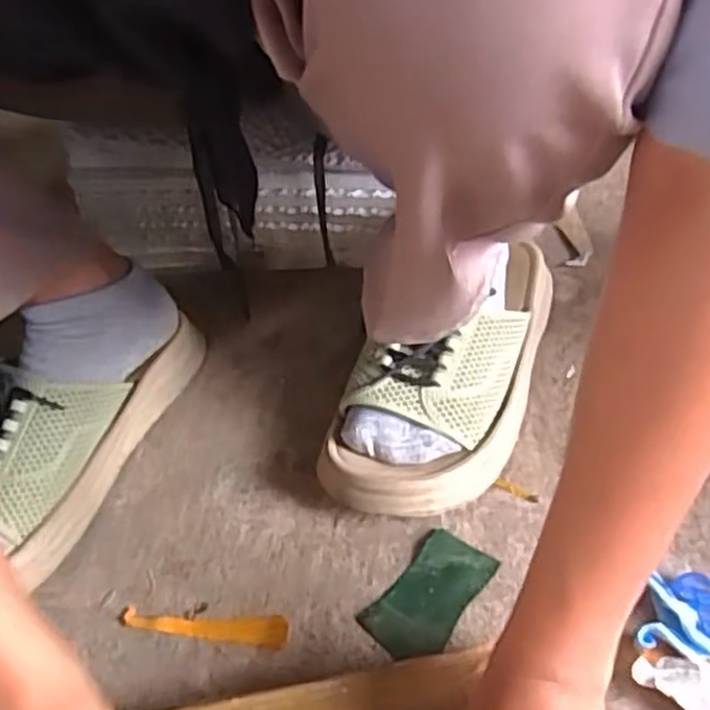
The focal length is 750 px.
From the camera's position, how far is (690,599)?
39.6 centimetres

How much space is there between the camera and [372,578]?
1.403 feet

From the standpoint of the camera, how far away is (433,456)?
44.1cm

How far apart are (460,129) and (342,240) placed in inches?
15.25

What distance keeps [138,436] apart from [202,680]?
6.54 inches

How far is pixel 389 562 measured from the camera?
17.02 inches

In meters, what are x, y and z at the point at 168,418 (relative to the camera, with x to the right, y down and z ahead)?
(-0.127, 0.043, 0.516)

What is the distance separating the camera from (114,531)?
1.513 ft

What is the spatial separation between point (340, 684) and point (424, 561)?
3.54 inches

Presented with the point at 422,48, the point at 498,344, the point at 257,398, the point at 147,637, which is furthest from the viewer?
the point at 257,398

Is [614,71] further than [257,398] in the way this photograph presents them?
No

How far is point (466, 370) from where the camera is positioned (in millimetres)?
453

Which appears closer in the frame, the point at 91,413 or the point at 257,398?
the point at 91,413

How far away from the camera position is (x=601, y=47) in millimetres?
178

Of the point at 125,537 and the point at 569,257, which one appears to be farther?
the point at 569,257

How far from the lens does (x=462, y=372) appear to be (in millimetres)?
451

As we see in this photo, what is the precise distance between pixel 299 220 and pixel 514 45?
41.2 cm

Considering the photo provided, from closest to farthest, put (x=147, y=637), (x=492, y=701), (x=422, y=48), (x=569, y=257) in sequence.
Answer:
(x=422, y=48)
(x=492, y=701)
(x=147, y=637)
(x=569, y=257)

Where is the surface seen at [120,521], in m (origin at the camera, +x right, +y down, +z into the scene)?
(-0.145, 0.103, 0.466)

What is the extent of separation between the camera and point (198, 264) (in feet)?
1.98

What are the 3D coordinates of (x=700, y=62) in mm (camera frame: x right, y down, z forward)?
(87, -73, 189)

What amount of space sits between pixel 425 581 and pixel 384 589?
23 millimetres

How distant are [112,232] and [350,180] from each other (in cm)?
19.6
